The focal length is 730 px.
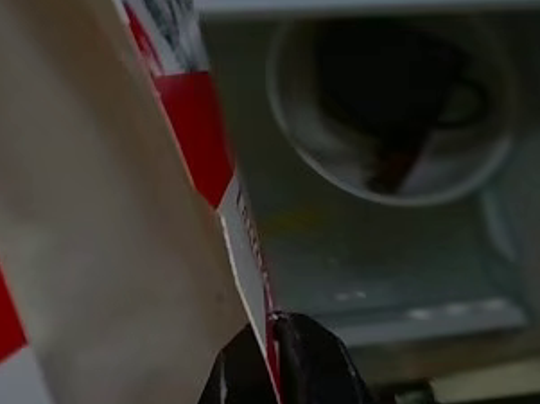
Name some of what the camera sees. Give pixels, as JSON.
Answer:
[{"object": "bowl", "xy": [295, 105]}]

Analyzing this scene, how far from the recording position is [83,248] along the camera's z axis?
0.122m

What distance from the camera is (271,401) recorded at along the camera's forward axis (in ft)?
0.267

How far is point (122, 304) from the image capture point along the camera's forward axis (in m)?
0.122

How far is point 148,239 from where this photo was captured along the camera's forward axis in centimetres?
11.6
